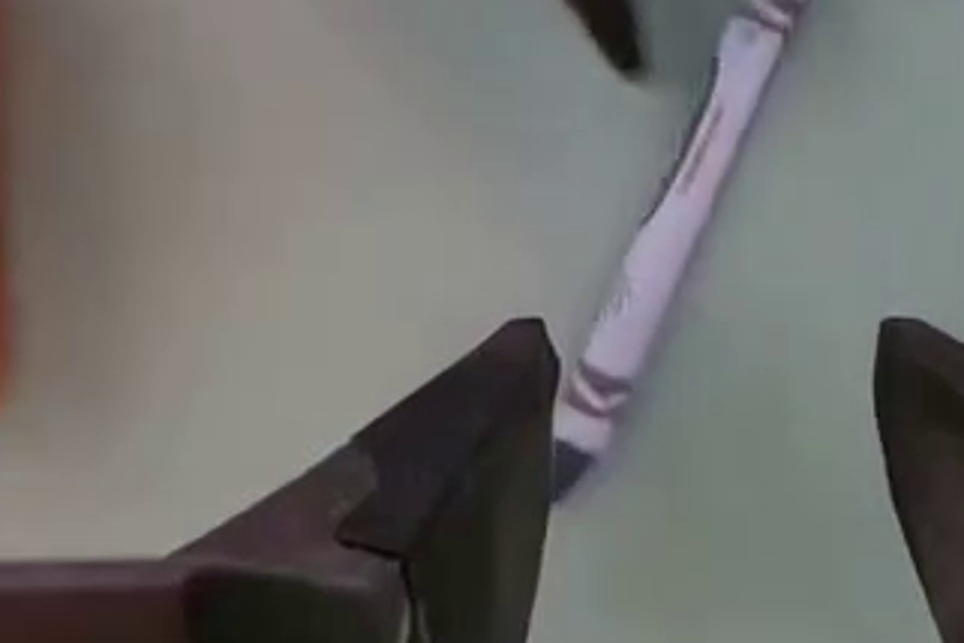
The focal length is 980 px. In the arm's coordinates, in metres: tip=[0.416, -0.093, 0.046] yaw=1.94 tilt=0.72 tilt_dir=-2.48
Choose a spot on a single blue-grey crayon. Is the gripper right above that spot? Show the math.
Single blue-grey crayon: pixel (680, 217)
Going straight down, the gripper lands at: (751, 402)
Offset right in the picture ~ -0.010 m
Offset up in the picture ~ 0.027 m
Picture right, in the arm's axes = (cos(yaw), sin(yaw)) = (cos(1.94), sin(1.94)) = (-0.361, 0.933)
Picture up, in the arm's axes = (-sin(yaw), cos(yaw)) = (-0.933, -0.361)
Move = offset right * picture right + offset up * picture up = -0.010 * (-0.361, 0.933) + 0.027 * (-0.933, -0.361) = (-0.022, -0.019) m
New position = tip + move = (0.416, -0.093) + (-0.022, -0.019) = (0.394, -0.112) m
Length of the move = sqrt((-0.022)**2 + (-0.019)**2) = 0.029 m
Lined up (within 0.02 m)? 0.029 >= 0.02, so no
